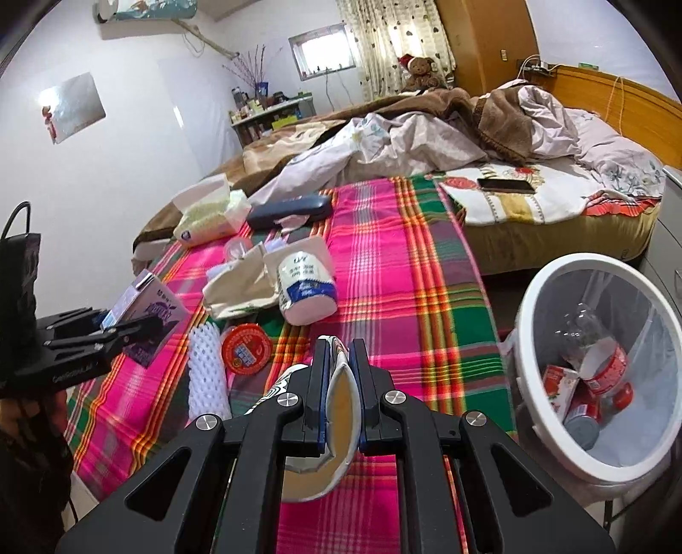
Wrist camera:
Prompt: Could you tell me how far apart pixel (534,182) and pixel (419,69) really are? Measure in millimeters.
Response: About 2009 millimeters

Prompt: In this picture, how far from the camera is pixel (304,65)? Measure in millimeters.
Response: About 1925 millimeters

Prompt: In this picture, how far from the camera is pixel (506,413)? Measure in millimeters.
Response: About 135 millimeters

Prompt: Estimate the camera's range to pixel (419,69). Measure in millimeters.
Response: About 1669 millimeters

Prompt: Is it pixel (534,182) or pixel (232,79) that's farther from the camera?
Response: Pixel (232,79)

